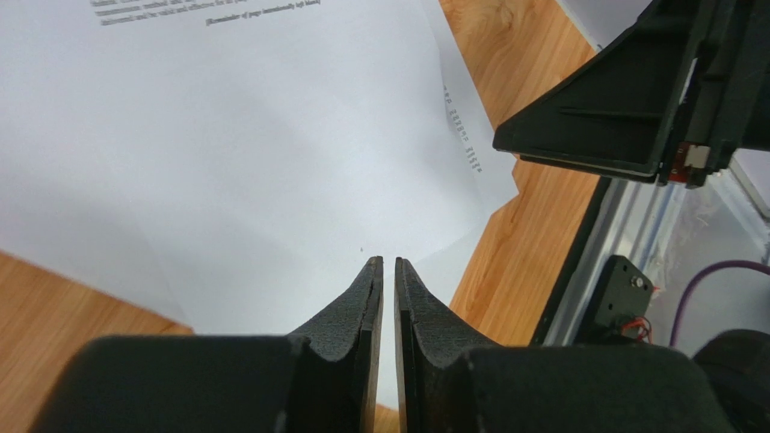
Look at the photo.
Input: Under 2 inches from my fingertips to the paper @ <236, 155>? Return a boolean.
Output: false
